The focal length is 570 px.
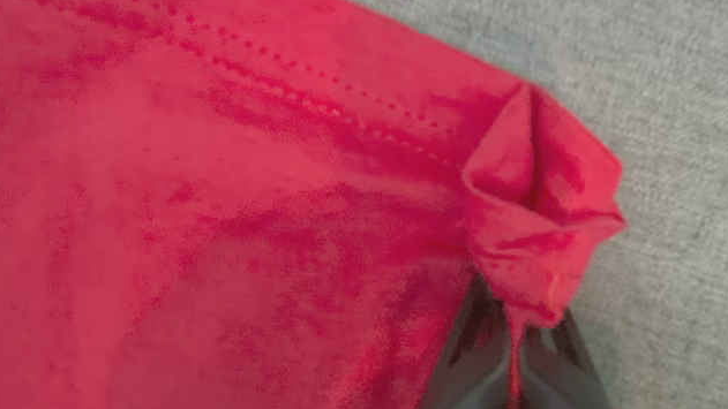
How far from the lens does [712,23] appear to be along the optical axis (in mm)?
76

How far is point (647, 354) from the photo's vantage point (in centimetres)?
7.7

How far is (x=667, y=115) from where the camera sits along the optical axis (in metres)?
0.077

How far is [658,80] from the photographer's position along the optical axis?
78 mm

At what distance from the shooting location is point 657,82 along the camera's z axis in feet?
0.256

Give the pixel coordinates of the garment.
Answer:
(44, 295)

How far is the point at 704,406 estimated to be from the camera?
2.96 inches

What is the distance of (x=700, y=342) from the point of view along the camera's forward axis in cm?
7.5
